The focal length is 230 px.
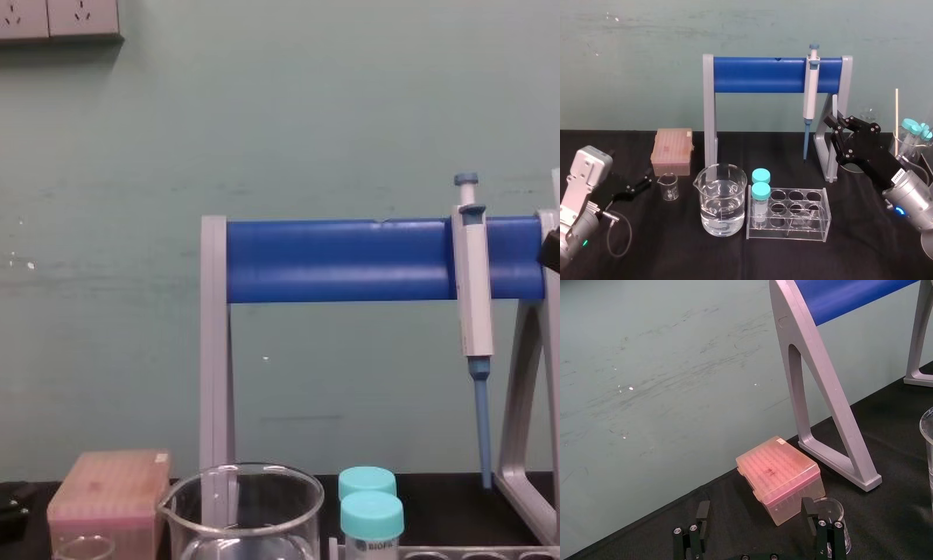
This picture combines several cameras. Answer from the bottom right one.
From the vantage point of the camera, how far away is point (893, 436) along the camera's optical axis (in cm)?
31.8

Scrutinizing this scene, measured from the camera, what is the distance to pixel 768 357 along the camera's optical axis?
69.1 centimetres

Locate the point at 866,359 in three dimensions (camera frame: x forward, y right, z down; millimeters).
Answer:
(791, 405, -210)

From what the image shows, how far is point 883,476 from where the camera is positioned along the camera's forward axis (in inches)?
10.57

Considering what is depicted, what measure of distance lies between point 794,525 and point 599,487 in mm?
625

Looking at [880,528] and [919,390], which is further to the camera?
[919,390]

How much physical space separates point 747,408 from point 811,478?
18.55 inches

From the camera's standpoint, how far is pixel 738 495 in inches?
14.12

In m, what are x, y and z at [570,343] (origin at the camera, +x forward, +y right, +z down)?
(0.539, -0.420, -0.181)

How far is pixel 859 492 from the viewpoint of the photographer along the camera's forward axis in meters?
0.265

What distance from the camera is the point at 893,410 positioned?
0.367 meters

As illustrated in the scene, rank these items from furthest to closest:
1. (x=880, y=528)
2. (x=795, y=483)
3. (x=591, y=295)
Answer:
(x=591, y=295) > (x=795, y=483) > (x=880, y=528)

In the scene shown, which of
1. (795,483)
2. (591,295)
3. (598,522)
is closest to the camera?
(795,483)

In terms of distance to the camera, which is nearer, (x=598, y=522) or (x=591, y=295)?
(x=591, y=295)

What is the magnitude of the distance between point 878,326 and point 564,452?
101.2 centimetres

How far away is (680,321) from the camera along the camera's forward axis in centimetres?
59.5

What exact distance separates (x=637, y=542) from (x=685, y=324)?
1.652 ft

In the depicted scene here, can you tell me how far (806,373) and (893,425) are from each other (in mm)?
439

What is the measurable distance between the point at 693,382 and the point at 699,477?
0.301m

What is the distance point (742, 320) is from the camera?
25.23 inches

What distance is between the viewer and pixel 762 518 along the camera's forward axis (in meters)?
0.296

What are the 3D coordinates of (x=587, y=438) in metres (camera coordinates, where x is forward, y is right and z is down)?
(0.608, -0.427, 0.050)

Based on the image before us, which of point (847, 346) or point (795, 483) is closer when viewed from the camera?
point (795, 483)
